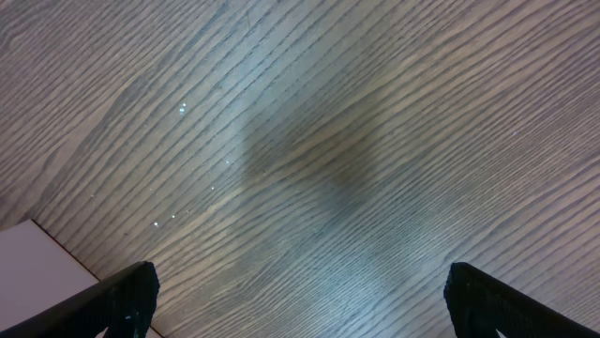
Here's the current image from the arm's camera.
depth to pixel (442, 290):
28.6 cm
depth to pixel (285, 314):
29.0 cm
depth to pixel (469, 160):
26.1 cm
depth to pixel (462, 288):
8.5 cm
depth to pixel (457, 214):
27.1 cm
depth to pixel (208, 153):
25.8 cm
